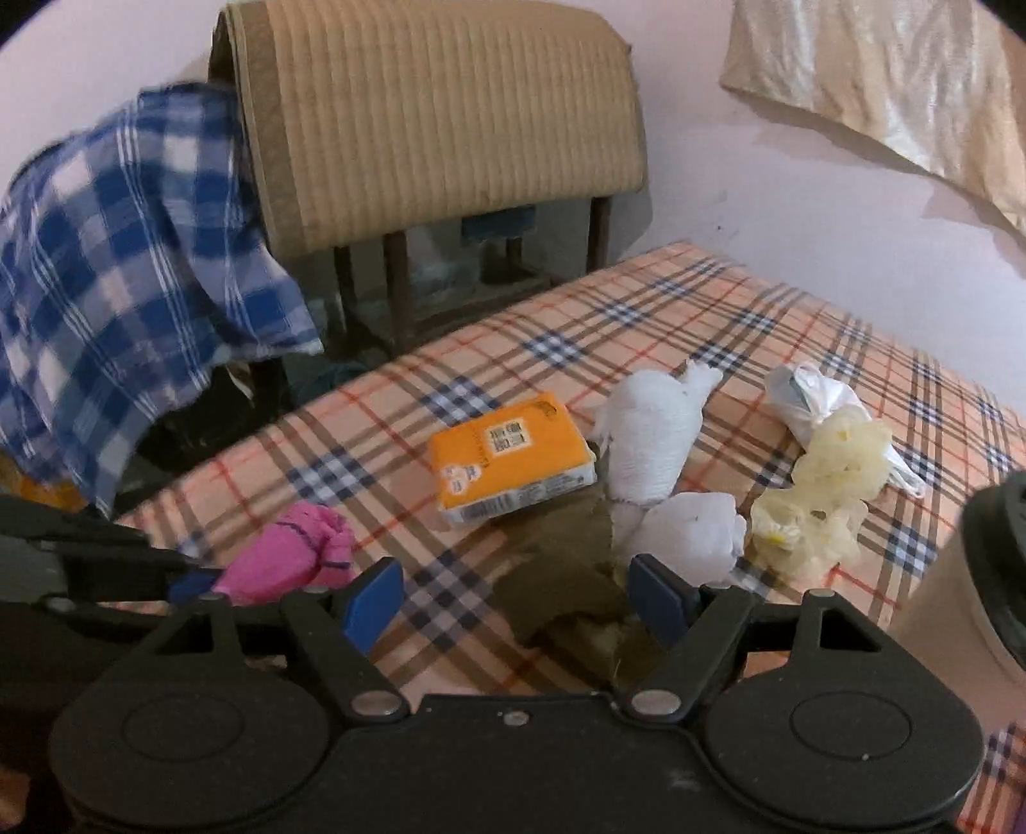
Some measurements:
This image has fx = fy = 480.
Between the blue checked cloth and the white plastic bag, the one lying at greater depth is the blue checked cloth.
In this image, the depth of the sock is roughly 16.3 cm.
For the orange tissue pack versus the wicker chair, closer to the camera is the orange tissue pack.
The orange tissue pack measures 7.5 cm across.
